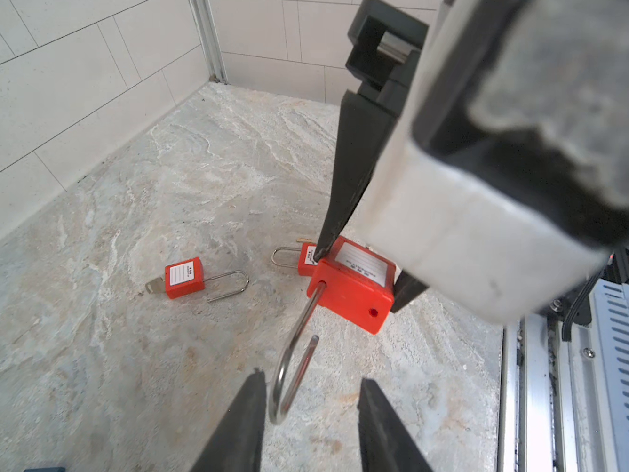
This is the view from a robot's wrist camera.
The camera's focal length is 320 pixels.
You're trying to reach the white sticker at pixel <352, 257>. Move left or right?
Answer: Right
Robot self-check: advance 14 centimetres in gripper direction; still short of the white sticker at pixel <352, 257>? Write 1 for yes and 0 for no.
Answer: 0
